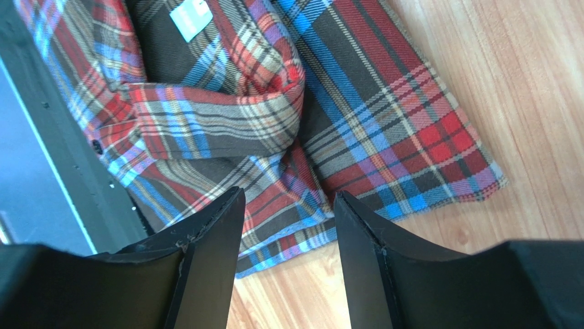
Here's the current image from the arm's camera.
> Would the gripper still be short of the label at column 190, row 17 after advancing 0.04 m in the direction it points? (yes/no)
Yes.
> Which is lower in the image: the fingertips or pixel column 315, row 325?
Pixel column 315, row 325.
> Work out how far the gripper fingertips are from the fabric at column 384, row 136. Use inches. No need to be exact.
2 in.
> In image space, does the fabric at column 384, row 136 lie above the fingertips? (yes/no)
Yes.
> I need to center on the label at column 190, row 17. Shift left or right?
Left.
